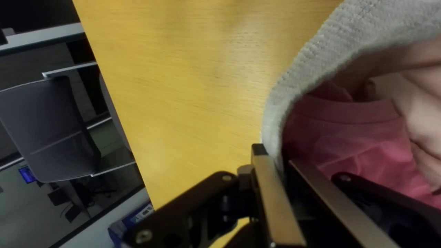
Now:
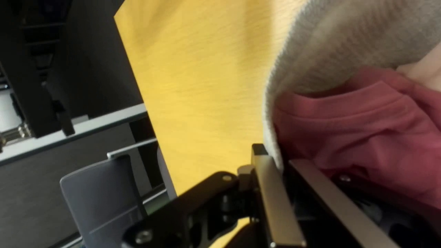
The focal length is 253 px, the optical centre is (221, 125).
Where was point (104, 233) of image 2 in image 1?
[46, 152]
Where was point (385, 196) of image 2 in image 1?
on the gripper
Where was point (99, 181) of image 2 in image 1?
[35, 102]
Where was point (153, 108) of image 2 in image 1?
[90, 28]
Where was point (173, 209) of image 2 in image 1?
on the gripper
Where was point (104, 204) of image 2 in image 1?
[44, 125]
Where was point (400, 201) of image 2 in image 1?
on the gripper
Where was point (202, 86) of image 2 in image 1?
[137, 11]
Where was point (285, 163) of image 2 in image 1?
on the gripper
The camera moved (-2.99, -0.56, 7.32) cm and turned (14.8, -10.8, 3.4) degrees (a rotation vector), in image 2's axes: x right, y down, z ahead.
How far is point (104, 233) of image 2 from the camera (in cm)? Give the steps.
Match in image 1: (46, 152)
Lens distortion: small
With the camera's turn undone = (46, 152) rotated by (-14.8, 10.8, -3.4) degrees = (104, 224)
Parallax in y = 224 − 233 = -9 px, too small to triangulate
Estimated depth ≈ 103.8 cm
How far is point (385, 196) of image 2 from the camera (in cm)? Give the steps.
Match in image 1: it moves with the camera, so can't triangulate
Estimated depth ≈ 10.7 cm
